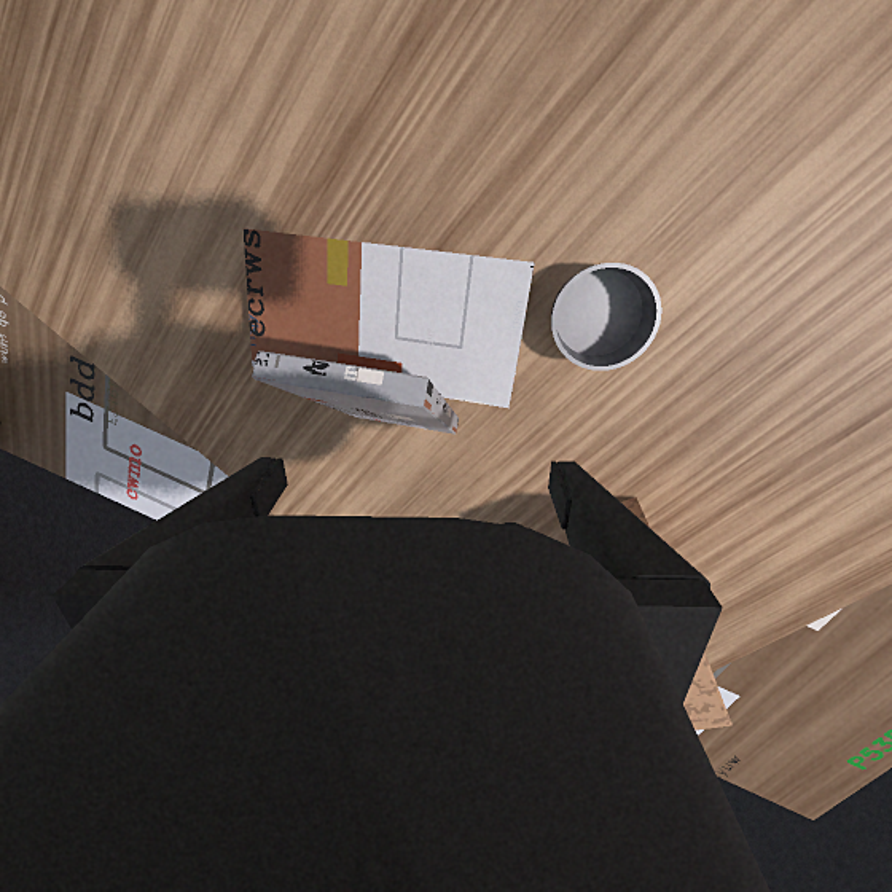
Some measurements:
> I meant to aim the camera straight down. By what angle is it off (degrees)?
24 degrees
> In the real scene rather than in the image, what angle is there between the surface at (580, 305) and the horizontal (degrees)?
0 degrees
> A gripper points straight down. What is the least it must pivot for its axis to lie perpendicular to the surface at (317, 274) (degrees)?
0 degrees
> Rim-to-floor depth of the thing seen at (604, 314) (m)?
0.019 metres
